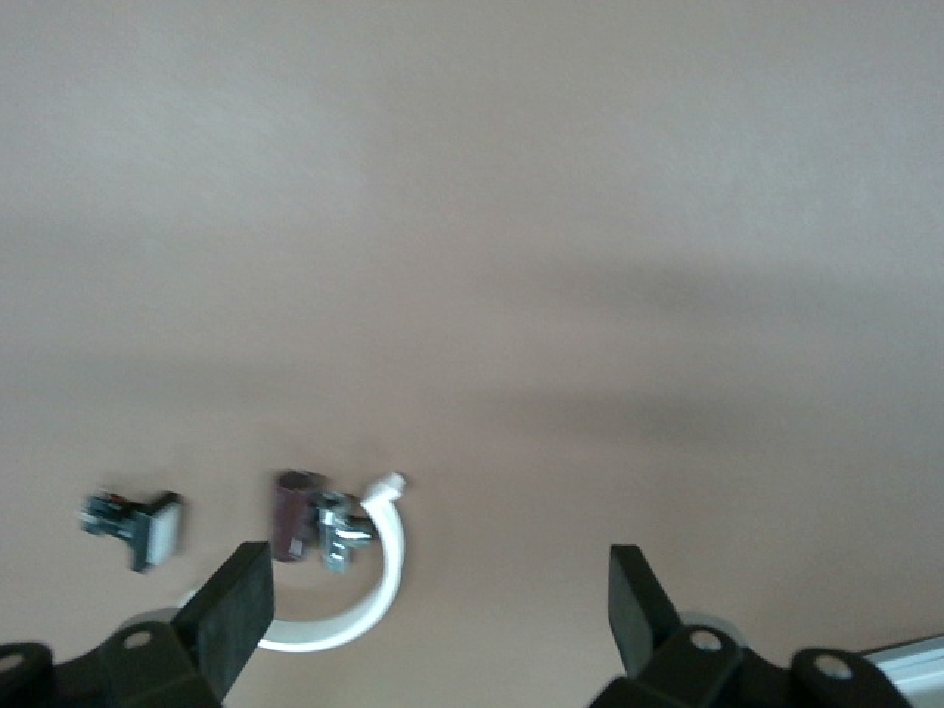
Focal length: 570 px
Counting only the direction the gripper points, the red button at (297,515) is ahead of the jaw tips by 23.3 cm.
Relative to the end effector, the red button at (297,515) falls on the left.
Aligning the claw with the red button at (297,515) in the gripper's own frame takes 11.7 cm to the left and 6.8 cm down.
